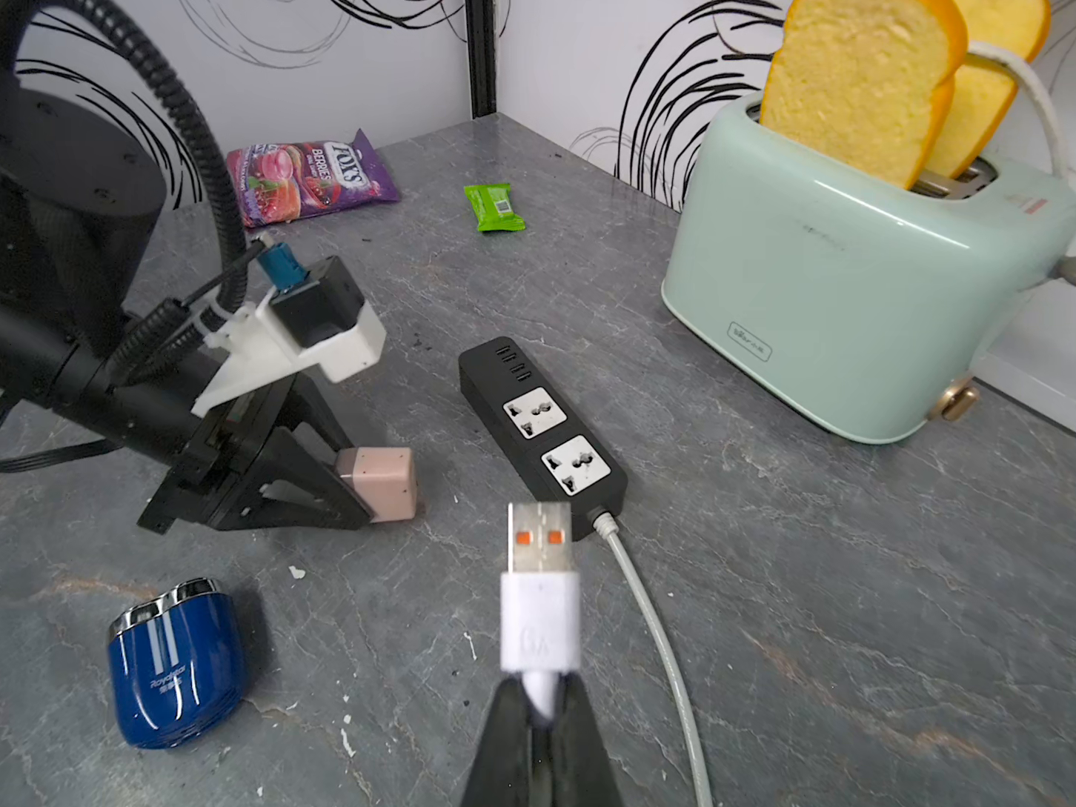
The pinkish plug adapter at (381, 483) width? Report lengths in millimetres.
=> 39
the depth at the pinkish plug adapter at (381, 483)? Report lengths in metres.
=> 0.295
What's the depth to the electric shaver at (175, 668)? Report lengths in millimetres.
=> 241
